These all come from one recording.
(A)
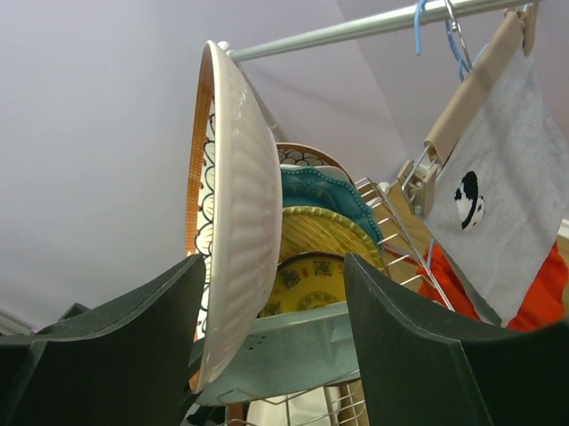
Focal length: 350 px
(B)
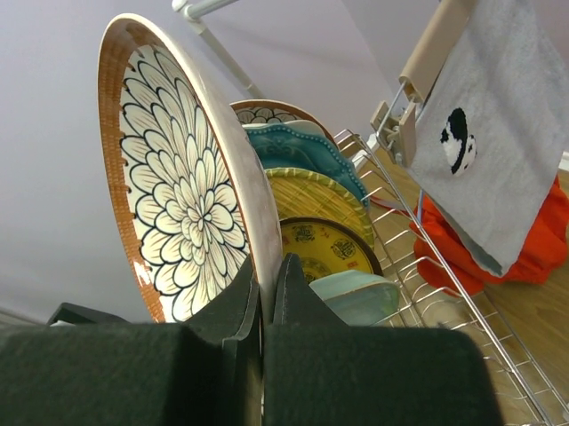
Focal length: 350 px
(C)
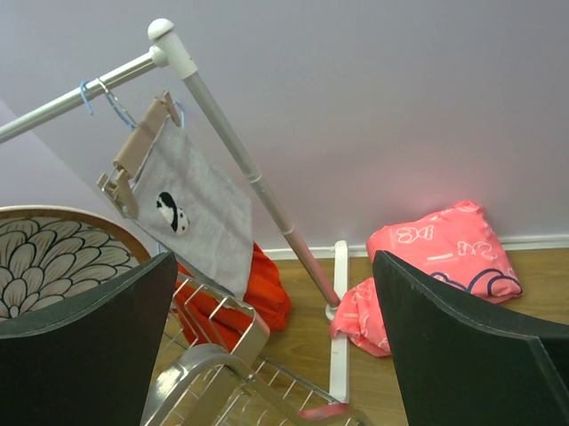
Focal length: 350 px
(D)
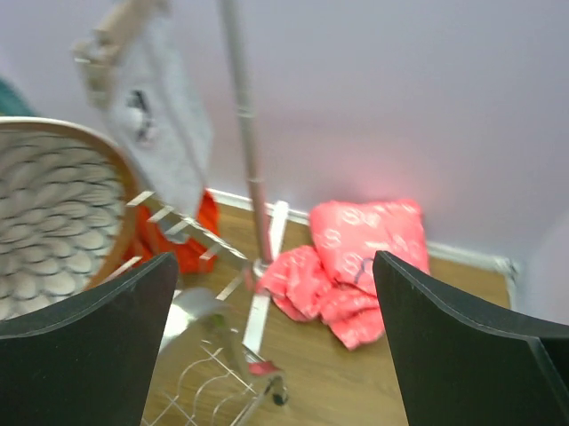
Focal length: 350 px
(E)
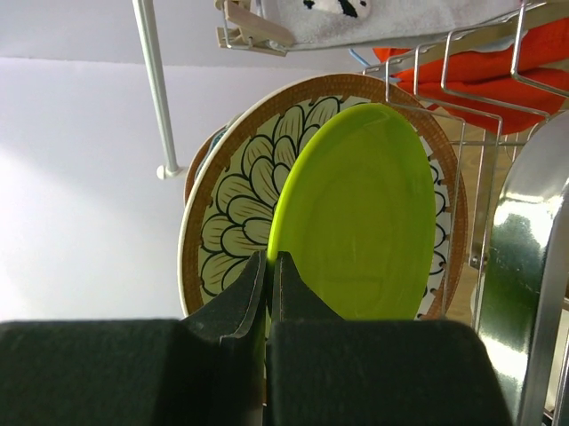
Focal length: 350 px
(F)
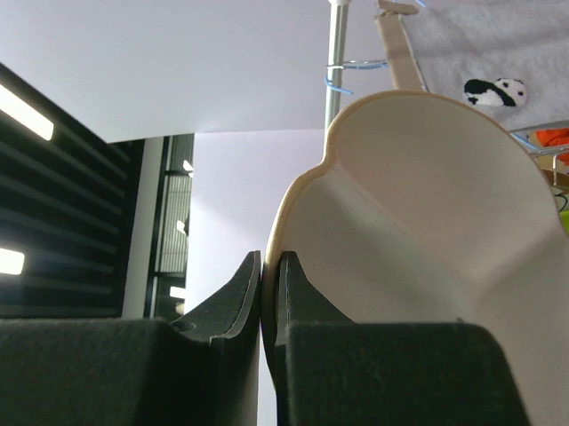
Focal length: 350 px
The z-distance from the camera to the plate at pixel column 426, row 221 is 21 centimeters.
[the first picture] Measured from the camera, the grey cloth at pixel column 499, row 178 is 39 centimeters away.
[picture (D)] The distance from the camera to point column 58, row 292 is 29 centimeters.
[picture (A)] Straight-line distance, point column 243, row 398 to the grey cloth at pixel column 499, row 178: 37 centimeters.
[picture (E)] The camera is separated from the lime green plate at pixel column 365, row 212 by 20 centimeters.
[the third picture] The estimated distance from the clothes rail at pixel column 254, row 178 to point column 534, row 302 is 51 centimeters.
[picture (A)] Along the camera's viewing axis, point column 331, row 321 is 30 centimeters out.
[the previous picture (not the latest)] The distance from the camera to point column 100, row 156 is 79 centimeters.
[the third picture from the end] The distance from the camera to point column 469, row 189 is 66 centimeters.
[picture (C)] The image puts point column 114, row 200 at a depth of 38 centimeters.
